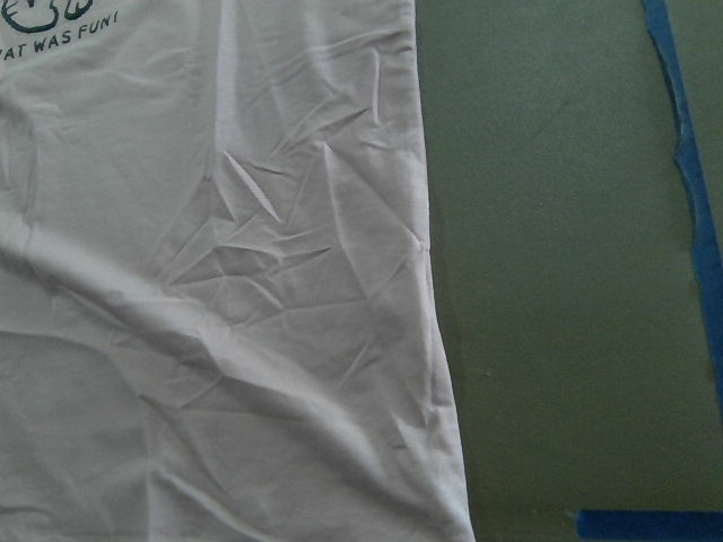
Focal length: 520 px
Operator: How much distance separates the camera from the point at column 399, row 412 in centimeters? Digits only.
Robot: 21.5
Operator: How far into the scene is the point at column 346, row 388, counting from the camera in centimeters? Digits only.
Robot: 22.5
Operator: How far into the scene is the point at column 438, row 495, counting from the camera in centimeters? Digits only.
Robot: 20.1
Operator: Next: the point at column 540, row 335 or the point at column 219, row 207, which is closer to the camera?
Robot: point at column 540, row 335
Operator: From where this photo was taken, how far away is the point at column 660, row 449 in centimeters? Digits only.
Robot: 18.9
